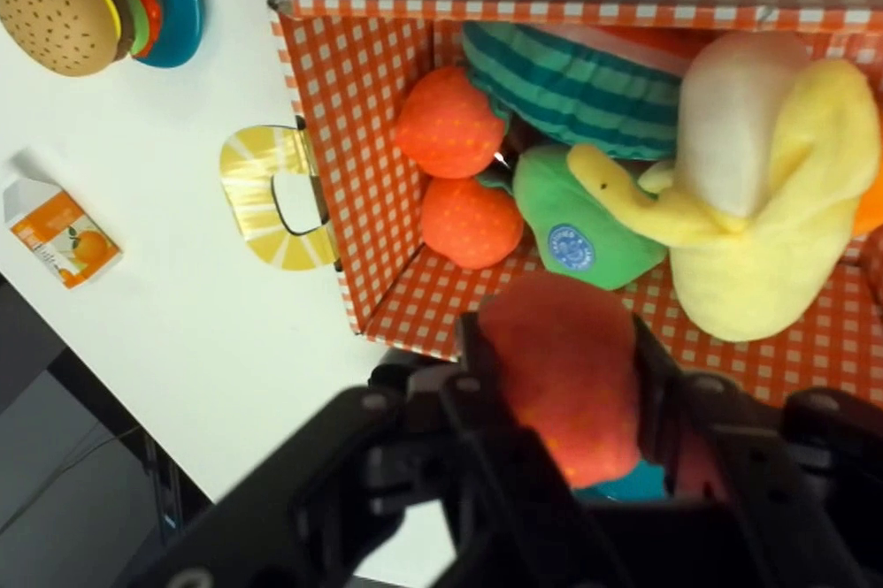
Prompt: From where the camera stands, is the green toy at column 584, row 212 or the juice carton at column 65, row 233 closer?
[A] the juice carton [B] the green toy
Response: [B] the green toy

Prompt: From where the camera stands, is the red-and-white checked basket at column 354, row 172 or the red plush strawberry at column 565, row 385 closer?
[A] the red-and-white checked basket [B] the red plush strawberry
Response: [B] the red plush strawberry

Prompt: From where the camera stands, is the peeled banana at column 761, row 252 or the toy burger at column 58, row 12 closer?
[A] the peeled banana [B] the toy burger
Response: [A] the peeled banana

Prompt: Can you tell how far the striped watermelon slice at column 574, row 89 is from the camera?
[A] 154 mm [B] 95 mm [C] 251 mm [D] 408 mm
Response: [C] 251 mm

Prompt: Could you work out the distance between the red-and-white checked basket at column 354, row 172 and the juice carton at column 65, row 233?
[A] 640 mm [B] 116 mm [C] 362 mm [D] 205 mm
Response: [C] 362 mm

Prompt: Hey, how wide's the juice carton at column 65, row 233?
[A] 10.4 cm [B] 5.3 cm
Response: [B] 5.3 cm

